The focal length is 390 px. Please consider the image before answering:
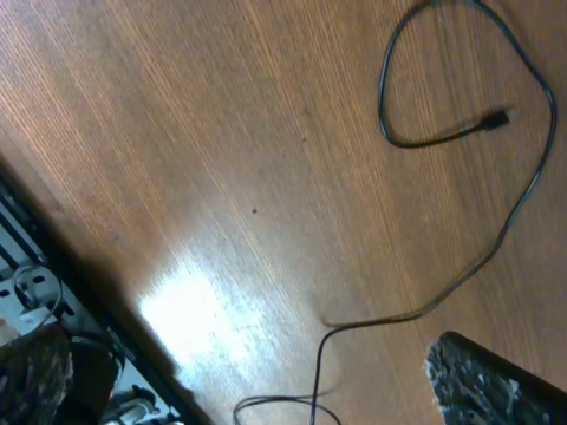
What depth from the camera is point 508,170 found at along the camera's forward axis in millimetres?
307

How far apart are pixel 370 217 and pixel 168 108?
0.587ft

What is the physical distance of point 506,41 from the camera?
0.262 m

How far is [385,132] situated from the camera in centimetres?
28.5

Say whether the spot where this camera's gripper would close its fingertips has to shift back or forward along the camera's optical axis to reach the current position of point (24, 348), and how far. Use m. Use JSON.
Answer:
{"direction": "back", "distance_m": 0.021}

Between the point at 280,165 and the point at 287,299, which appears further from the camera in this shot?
the point at 287,299

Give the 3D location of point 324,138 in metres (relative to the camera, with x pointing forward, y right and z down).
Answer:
(0.285, 0.029, -0.054)

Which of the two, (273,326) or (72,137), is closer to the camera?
(72,137)

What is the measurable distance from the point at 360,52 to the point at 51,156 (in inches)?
9.25

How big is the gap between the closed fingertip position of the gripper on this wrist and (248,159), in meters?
0.208

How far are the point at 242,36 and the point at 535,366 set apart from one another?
43.4cm

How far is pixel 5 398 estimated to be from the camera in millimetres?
68

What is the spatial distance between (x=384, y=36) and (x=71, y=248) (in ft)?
0.957

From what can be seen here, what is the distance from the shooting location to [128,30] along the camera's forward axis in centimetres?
24.1

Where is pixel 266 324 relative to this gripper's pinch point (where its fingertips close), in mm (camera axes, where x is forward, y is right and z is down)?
(271, -10, 73)

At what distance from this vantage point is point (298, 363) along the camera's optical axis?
1.290 ft

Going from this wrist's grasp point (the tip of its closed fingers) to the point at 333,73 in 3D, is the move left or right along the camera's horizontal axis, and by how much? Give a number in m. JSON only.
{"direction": "right", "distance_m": 0.041}

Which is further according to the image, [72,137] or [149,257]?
[149,257]

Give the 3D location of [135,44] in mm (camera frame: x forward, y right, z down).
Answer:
(246, -98, -111)

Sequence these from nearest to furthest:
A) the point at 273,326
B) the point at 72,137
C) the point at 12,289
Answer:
the point at 72,137 → the point at 12,289 → the point at 273,326

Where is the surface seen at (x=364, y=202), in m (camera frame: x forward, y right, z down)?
(0.312, 0.064, -0.008)

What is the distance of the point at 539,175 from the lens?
31.1 cm

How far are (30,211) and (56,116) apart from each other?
86 mm

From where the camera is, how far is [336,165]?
0.296 metres

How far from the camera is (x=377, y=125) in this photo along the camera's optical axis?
0.930 ft

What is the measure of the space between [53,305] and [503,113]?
379 mm

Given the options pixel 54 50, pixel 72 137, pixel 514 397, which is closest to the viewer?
pixel 514 397
